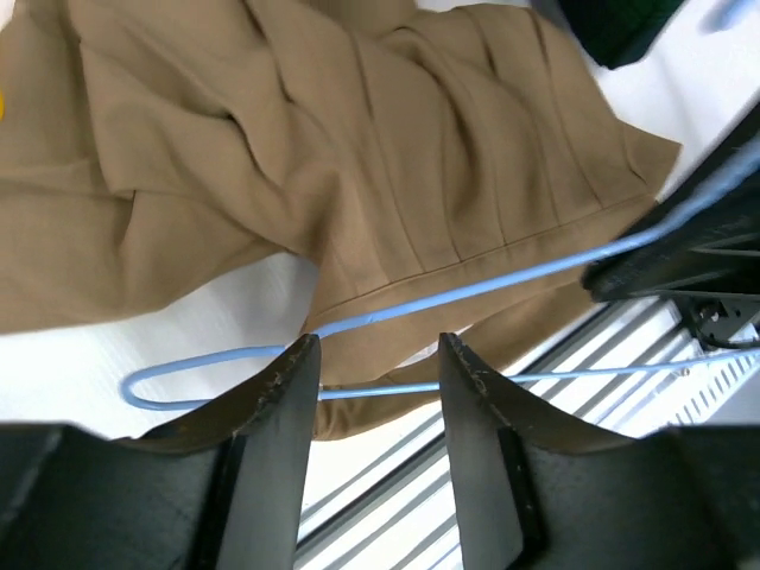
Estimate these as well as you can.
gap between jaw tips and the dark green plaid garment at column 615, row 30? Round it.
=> About 33 centimetres.
